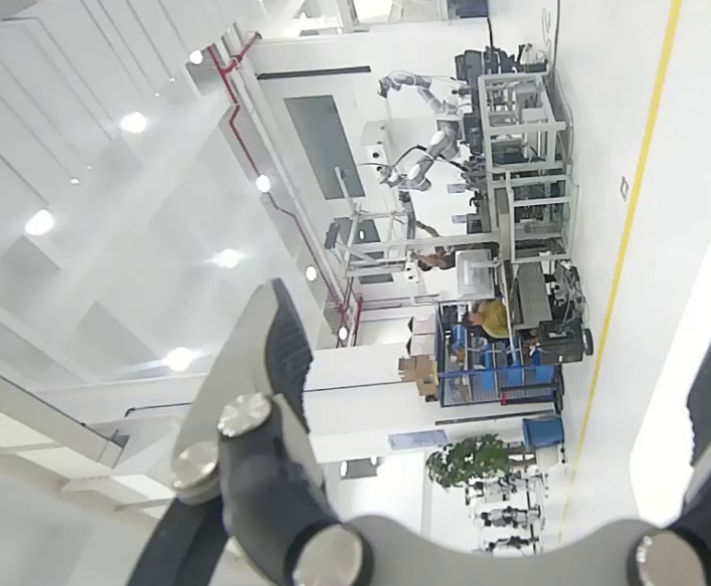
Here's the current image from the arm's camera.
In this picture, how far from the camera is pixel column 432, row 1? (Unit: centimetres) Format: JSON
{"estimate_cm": 572}
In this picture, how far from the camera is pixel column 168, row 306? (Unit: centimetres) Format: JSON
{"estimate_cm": 632}
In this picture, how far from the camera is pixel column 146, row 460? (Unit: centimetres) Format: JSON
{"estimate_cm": 583}
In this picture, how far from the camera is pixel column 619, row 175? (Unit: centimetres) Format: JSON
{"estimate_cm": 238}
